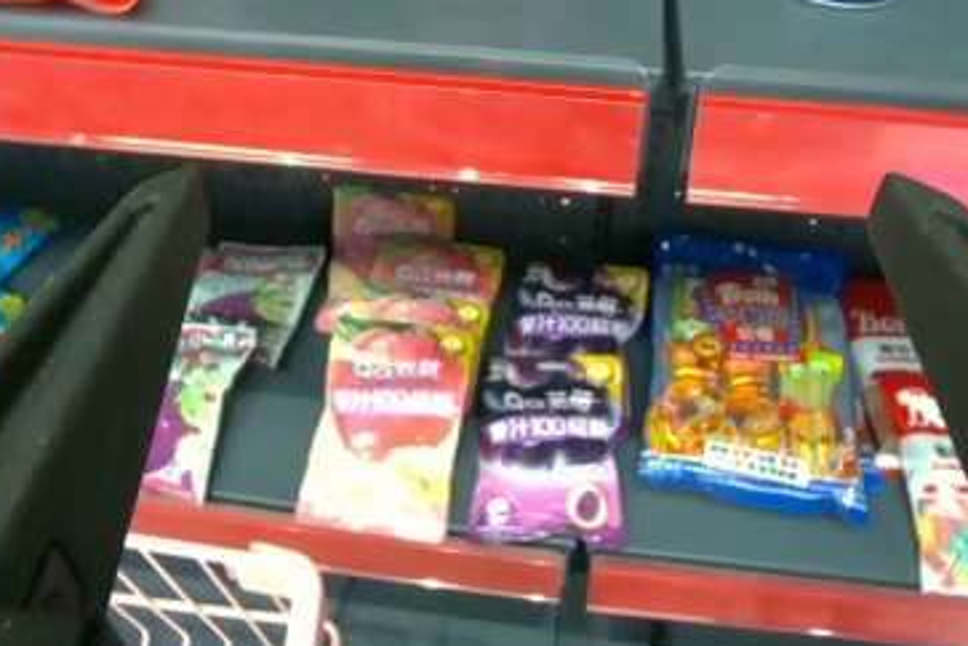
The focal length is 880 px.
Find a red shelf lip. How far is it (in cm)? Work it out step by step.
Pixel: (193, 105)
Edges: (132, 150), (138, 52)
Size in the image = √((138 − 132)² + (150 − 52)²) = 98 px
Real size ≈ 4.0 cm
Depth = focal length × real size / size in the image = 880 × 4.0 / 98 = 35.9 cm
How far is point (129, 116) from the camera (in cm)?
35.8
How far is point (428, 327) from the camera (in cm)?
70.4
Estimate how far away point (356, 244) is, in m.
0.76
